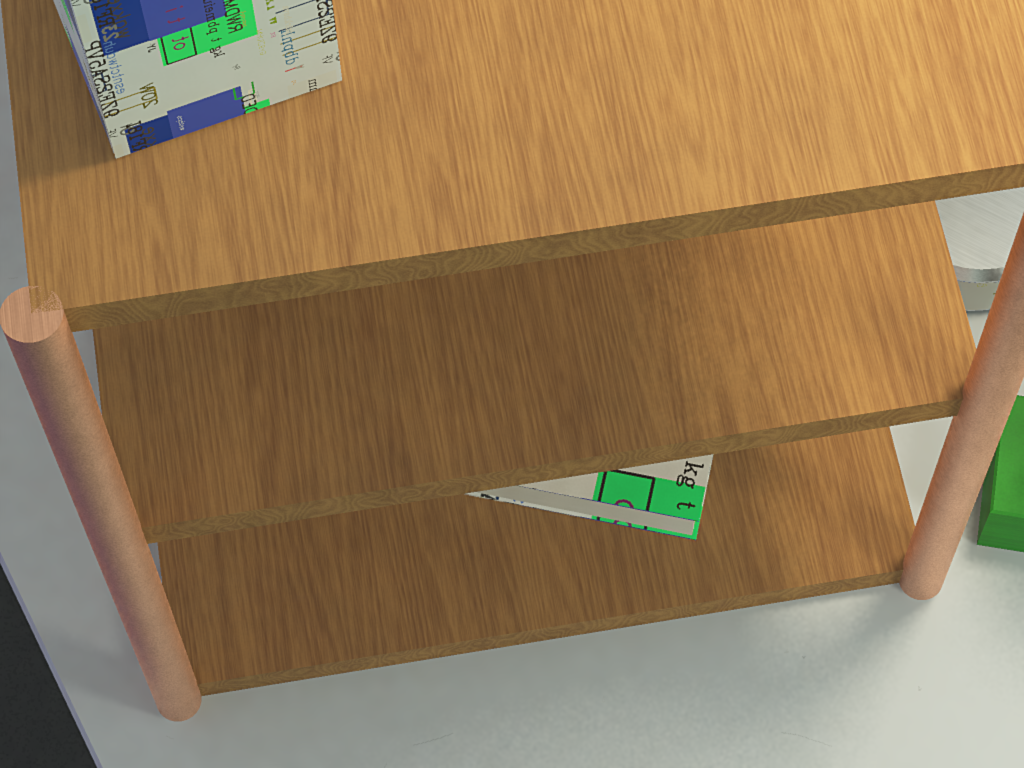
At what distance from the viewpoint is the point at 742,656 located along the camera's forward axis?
1062 mm

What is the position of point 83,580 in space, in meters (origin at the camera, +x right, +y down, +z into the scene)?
(-0.181, 0.083, 1.079)

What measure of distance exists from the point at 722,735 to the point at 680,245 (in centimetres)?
22.2

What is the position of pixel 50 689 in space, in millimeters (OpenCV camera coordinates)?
(-309, 204, 1712)

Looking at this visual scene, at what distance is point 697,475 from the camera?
1.059m

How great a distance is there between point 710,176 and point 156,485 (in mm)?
250

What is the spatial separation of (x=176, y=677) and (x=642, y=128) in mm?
350

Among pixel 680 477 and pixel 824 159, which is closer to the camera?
pixel 824 159

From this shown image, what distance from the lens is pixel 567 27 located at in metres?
0.788

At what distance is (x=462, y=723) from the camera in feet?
3.445

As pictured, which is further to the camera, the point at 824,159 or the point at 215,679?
the point at 215,679

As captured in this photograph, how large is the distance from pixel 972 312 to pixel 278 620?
335 mm

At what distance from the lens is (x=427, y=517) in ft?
3.524

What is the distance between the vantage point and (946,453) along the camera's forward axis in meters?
0.954

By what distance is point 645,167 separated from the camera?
76.6cm

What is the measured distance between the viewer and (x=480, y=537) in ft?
3.510

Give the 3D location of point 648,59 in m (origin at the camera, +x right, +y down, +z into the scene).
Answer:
(0.042, -0.099, 0.782)

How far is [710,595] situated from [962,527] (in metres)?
0.112

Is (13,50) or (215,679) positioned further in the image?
(215,679)

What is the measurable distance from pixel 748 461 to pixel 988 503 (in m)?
0.101

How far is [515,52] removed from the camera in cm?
78.4
